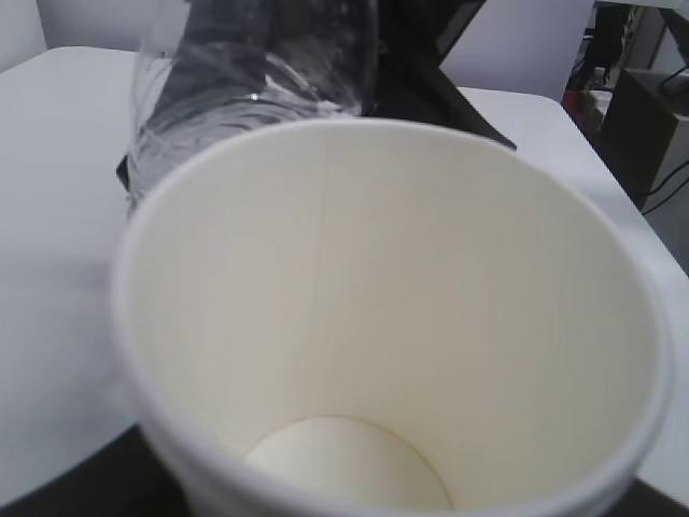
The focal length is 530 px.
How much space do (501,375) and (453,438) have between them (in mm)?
30

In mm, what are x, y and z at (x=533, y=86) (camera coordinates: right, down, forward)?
(237, -194, 675)

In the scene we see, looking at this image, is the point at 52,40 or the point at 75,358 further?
the point at 52,40

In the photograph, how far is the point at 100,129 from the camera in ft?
1.485

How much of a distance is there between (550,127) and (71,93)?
0.477 meters

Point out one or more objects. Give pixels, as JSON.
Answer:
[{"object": "small cream-white paper cup", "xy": [393, 322]}]

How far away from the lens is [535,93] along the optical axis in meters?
0.678

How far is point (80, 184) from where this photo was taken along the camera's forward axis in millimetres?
375

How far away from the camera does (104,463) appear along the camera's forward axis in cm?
7.7

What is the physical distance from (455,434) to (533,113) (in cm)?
51.8

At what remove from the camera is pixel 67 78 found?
0.549m

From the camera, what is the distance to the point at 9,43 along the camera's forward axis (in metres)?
0.581

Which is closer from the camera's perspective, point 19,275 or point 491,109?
point 19,275

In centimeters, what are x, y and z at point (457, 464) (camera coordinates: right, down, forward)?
(2.7, 5.5, 13.1)

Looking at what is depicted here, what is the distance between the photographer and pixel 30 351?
0.809ft

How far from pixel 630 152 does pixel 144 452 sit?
1365mm

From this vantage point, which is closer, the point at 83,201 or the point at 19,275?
the point at 19,275

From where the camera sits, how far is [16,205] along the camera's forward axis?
1.139 feet
